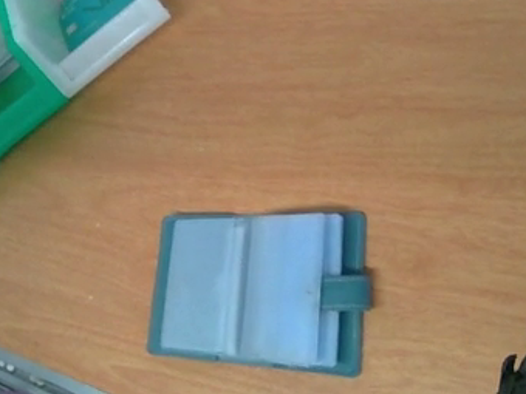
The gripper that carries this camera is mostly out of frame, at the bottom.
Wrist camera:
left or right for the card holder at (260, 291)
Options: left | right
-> right
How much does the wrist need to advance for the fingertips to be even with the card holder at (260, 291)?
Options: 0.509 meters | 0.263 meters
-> 0.263 meters
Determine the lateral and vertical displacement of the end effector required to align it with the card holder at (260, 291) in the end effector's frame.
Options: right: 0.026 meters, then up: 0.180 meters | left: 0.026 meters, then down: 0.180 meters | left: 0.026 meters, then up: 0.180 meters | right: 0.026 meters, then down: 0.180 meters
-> right: 0.026 meters, then down: 0.180 meters
